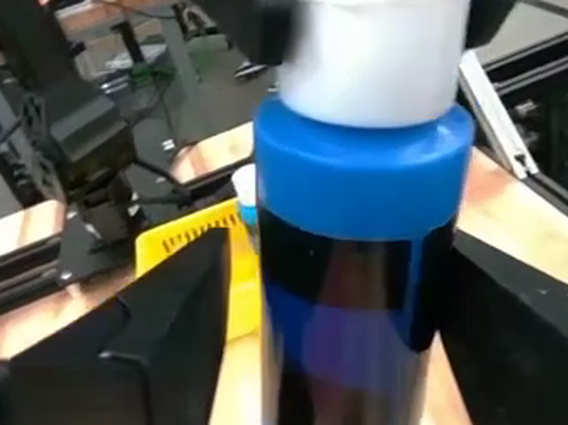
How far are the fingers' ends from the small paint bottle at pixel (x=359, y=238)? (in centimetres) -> From the fingertips, the distance to the small paint bottle at pixel (x=359, y=238) comes to 3.4 centimeters.
